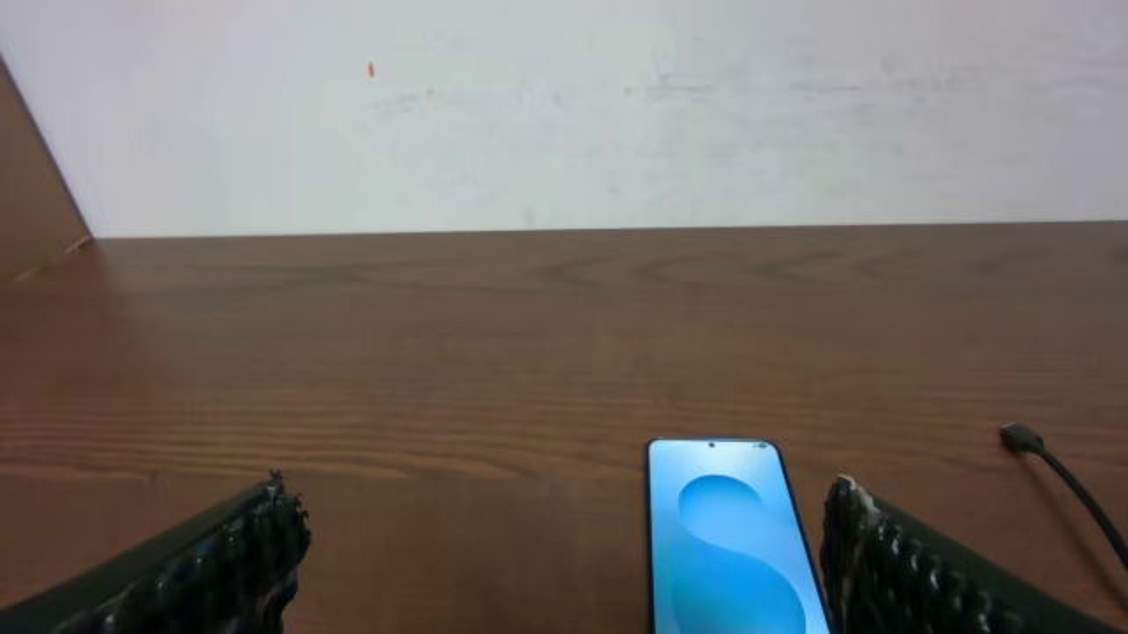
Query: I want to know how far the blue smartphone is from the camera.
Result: Roughly 10.5 inches
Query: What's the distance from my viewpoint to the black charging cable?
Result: Roughly 12.8 inches
